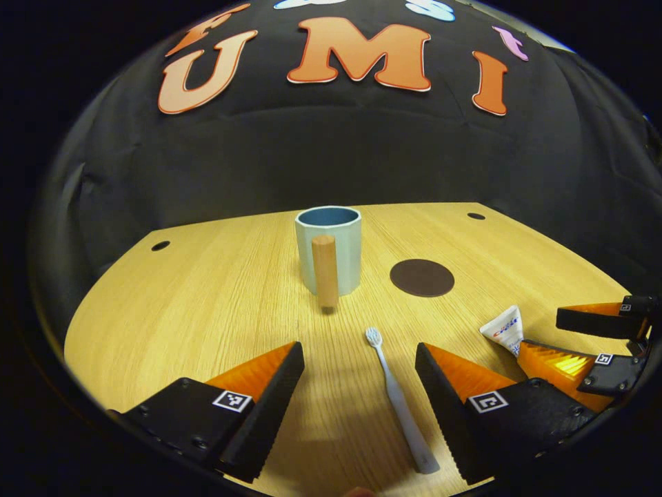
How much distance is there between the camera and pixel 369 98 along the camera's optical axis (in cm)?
40.6

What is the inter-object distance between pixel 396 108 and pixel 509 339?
572 millimetres

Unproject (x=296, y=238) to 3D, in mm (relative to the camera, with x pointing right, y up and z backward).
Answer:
(-68, 22, -427)

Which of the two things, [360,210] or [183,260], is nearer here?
[183,260]

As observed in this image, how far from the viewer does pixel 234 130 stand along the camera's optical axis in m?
0.42

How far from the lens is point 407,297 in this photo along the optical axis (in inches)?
10.08

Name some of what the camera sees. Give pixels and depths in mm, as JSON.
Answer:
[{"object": "dark round coaster", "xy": [422, 277], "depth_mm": 287}, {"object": "white toothbrush", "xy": [397, 400], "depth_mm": 134}, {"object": "toothpaste", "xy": [504, 328], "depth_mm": 164}, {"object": "light wooden table", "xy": [204, 311], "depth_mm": 246}, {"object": "wooden handle", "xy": [324, 270], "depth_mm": 216}]

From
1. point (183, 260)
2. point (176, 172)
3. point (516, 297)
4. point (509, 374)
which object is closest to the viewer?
point (509, 374)

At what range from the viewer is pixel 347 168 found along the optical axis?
516mm

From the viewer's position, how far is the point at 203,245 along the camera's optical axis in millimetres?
424

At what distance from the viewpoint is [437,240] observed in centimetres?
38.7

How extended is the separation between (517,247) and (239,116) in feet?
2.33

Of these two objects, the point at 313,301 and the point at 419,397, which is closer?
the point at 419,397

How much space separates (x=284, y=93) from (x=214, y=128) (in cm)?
19.0

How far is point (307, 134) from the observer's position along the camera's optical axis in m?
0.46

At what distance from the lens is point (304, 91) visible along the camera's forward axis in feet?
1.26

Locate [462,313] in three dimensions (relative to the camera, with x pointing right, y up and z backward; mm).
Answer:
(155, -89, -218)
